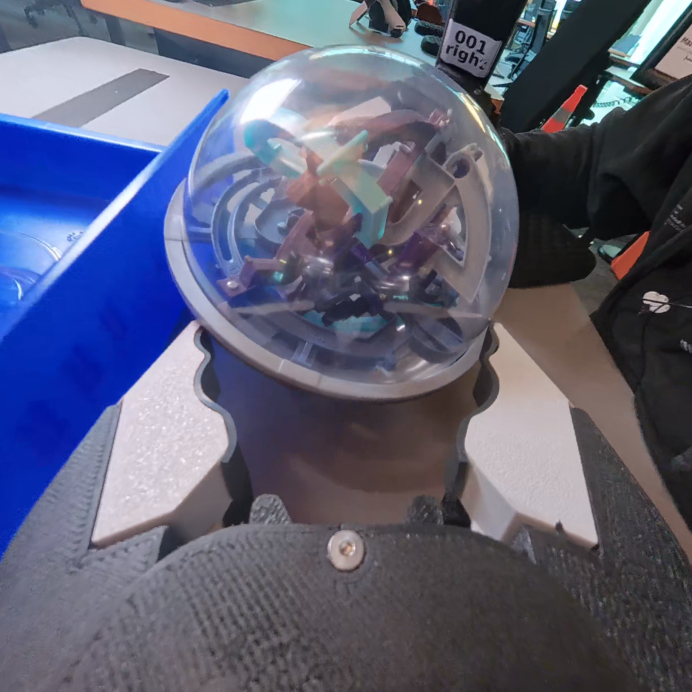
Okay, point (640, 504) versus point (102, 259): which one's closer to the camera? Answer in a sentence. Comparing how far point (640, 504) and point (102, 259) are from the camera, the nearer is point (640, 504).
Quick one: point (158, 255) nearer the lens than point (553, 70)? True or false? True
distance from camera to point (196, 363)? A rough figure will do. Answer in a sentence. The camera's distance to point (196, 363) comes out to 10 cm.
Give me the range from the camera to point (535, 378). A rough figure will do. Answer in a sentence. Point (535, 378) is at a depth of 9 cm.
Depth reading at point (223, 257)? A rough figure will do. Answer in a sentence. Point (223, 257) has a depth from the camera of 11 cm.
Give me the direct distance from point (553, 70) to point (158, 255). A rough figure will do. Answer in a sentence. The straight-line distance between point (553, 70) and point (158, 255) is 124 cm.
